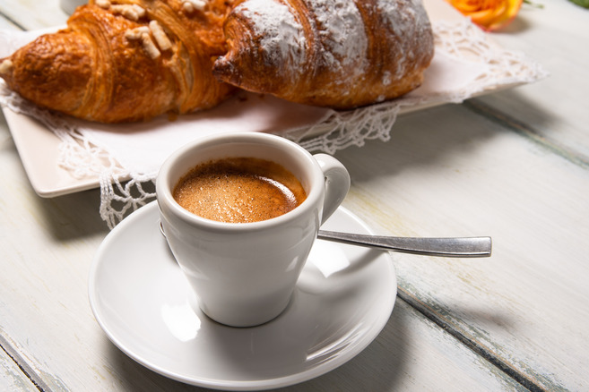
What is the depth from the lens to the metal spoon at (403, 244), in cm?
65.8
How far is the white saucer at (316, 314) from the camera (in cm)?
63.7
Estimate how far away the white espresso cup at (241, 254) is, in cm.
62.5
